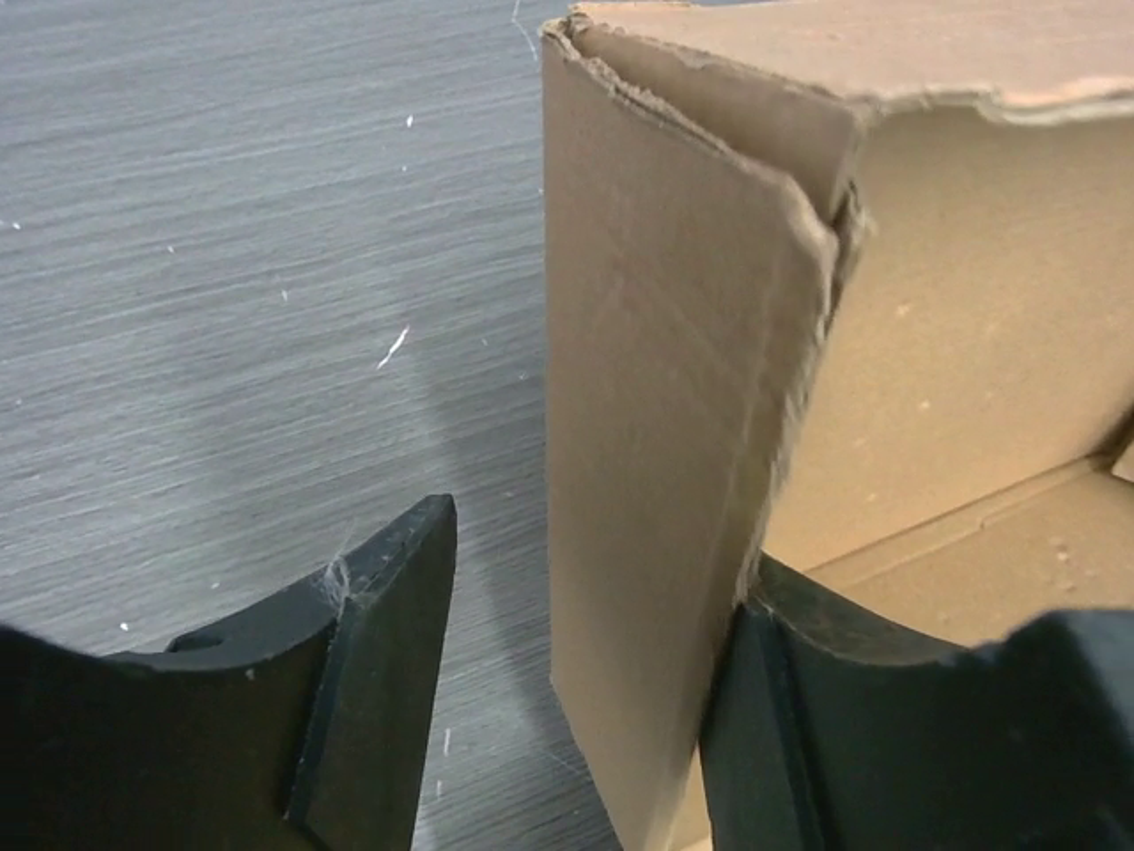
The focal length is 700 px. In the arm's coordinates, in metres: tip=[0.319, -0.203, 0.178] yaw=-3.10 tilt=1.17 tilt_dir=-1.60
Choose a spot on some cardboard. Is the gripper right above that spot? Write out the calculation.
Cardboard: pixel (840, 247)
Spot straight below the gripper: (552, 513)
Offset right in the picture ≈ 0.016 m
Offset up in the picture ≈ 0.012 m
Picture right, in the arm's axes = (cos(yaw), sin(yaw)) = (cos(-3.10), sin(-3.10)) = (-0.999, -0.042)
Picture up, in the arm's axes = (-sin(yaw), cos(yaw)) = (0.042, -0.999)
Move = offset right * picture right + offset up * picture up = 0.016 * (-0.999, -0.042) + 0.012 * (0.042, -0.999) = (-0.015, -0.013) m
Target = tip + move = (0.319, -0.203) + (-0.015, -0.013) = (0.304, -0.216) m
Length of the move = sqrt((-0.015)^2 + (-0.013)^2) = 0.01985 m
Lined up (within 0.02 m)? 0.01985 < 0.02, so yes
